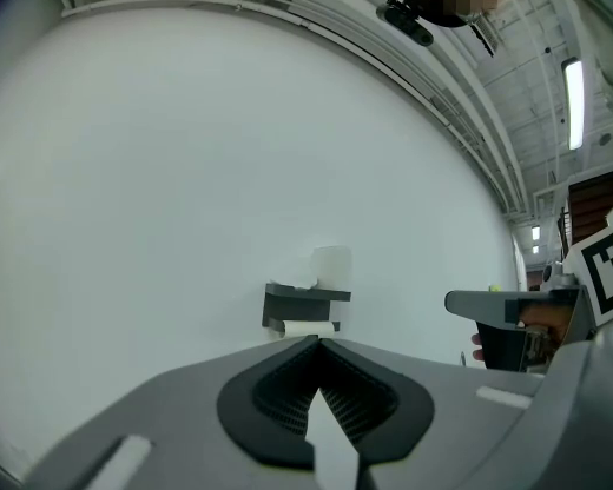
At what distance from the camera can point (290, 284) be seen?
423 mm

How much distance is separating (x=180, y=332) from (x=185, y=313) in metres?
0.041

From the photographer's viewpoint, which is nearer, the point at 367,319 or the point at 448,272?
the point at 367,319

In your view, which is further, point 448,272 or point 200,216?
point 448,272

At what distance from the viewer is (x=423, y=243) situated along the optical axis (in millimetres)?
683

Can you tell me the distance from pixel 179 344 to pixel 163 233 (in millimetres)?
236

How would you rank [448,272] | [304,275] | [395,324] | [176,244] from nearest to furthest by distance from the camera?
1. [176,244]
2. [304,275]
3. [395,324]
4. [448,272]

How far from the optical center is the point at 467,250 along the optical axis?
0.885 m

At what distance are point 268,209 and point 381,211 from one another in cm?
40.7

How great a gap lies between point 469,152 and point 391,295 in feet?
7.213

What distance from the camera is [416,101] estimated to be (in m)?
1.151

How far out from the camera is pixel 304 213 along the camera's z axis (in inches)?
18.95

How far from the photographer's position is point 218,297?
13.88 inches

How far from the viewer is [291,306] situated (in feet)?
1.329

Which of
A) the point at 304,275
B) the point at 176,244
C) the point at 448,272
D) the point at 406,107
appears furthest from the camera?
the point at 406,107

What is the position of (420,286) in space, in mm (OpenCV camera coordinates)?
(456, 167, 623)

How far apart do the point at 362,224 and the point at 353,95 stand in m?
0.728

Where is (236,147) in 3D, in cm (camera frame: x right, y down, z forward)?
(-19.3, -26.7, 44.3)

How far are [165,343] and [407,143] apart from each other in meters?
1.271

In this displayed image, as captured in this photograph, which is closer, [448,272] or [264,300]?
[264,300]

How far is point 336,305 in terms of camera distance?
0.462m

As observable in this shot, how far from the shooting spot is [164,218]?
1.109 ft

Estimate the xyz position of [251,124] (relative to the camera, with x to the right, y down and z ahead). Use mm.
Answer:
(-170, -368, 478)
